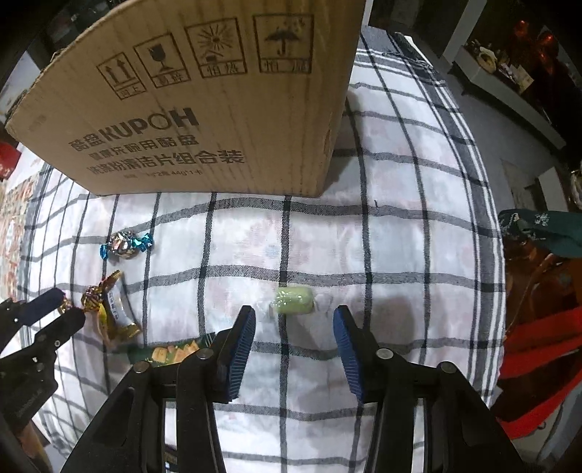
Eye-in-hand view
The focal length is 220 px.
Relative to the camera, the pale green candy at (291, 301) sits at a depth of 15 centimeters.
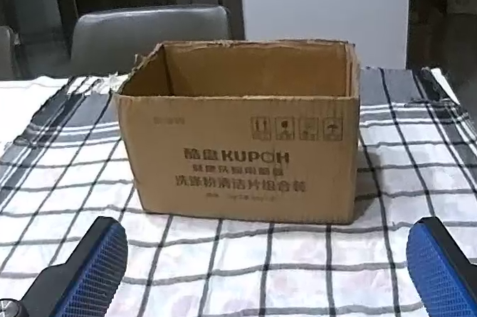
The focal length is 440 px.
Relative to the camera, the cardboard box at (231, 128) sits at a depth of 40 centimeters.
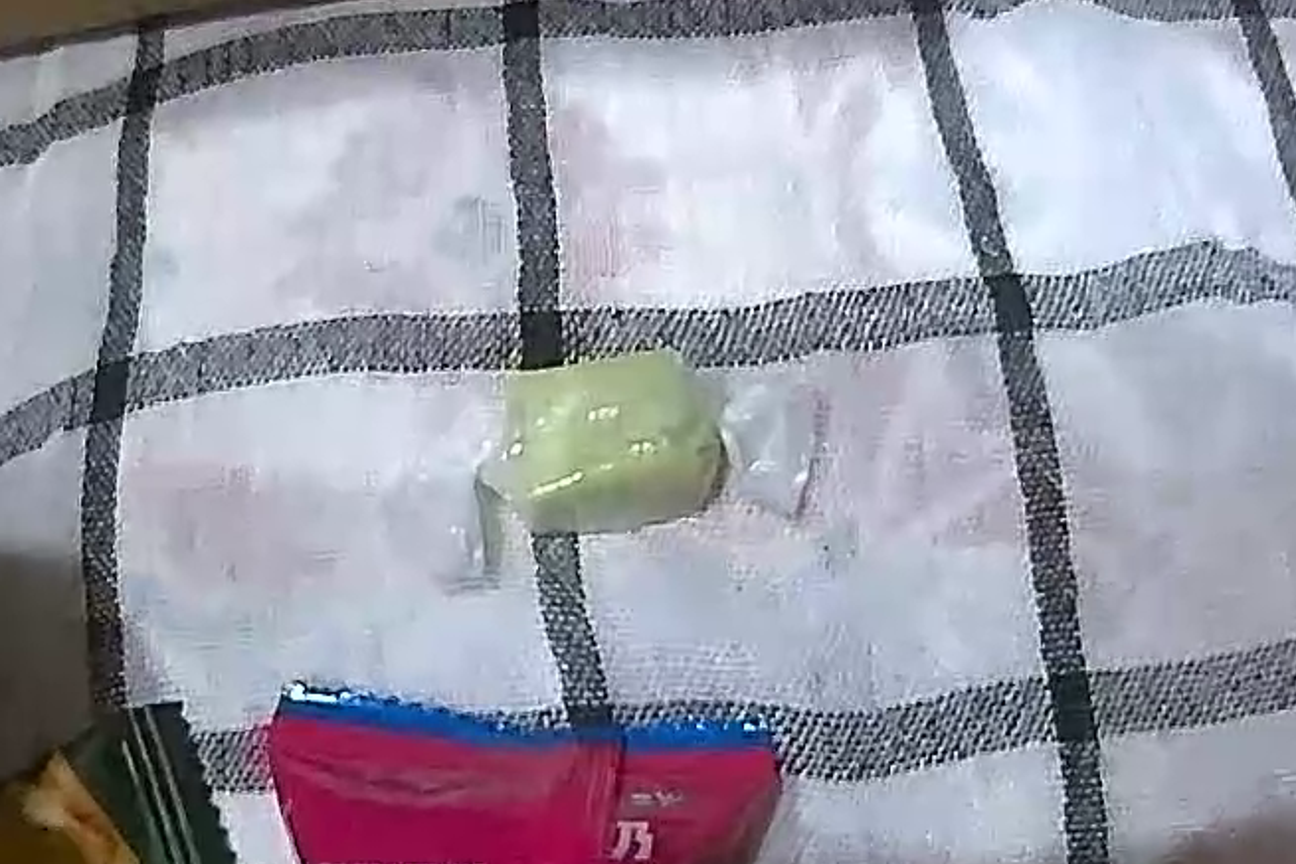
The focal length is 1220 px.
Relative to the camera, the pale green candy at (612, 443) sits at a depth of 14 centimeters.
